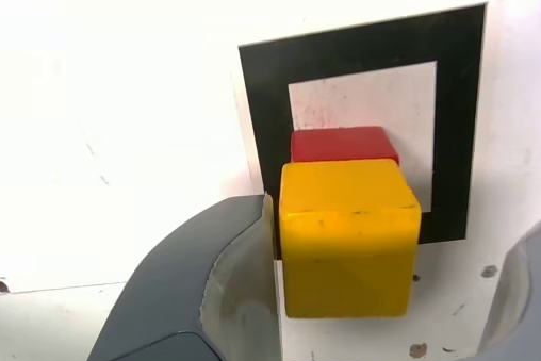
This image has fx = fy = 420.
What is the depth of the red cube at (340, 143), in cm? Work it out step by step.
Real size ≈ 4.0 cm
Endpoints: (291, 143), (393, 145)
Size in pixels = sqrt((393 - 291)^2 + (145 - 143)^2) = 102 px
Depth = focal length * real size / size in pixels = 420 * 4.0 / 102 = 16.5 cm
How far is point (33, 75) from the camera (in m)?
0.18
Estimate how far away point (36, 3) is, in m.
0.17
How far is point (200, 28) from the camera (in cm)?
16.8
